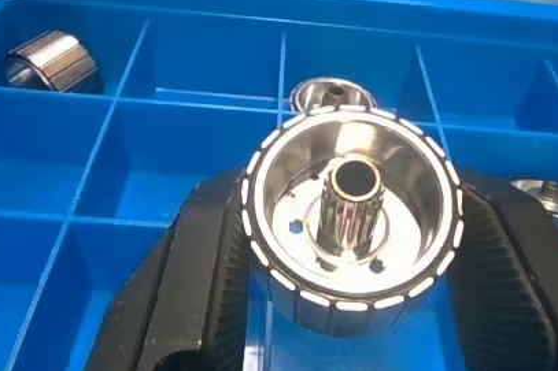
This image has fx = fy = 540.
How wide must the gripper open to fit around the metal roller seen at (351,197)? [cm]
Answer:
Just about 3.3 cm.
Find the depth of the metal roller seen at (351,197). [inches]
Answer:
3.0 in.
